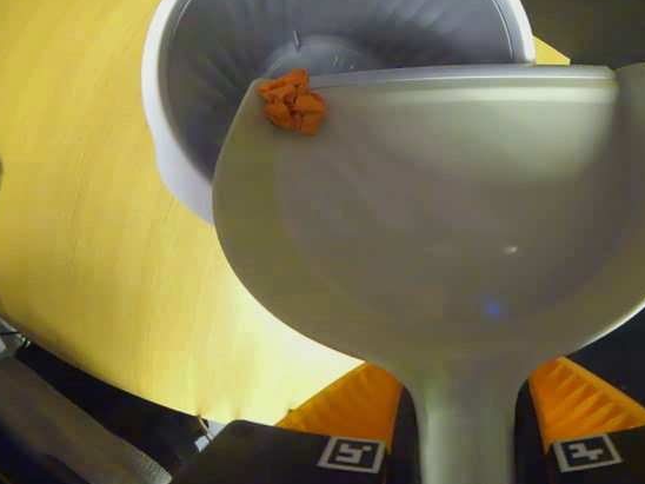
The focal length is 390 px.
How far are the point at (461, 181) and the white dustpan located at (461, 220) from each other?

0.9 in

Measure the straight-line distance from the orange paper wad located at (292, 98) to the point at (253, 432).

6.5 in

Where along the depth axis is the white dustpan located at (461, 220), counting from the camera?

6.8 in

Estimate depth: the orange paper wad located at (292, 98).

7.1 in

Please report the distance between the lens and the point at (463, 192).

6.8 in

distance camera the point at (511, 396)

3.7 in

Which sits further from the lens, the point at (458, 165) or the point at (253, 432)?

The point at (458, 165)

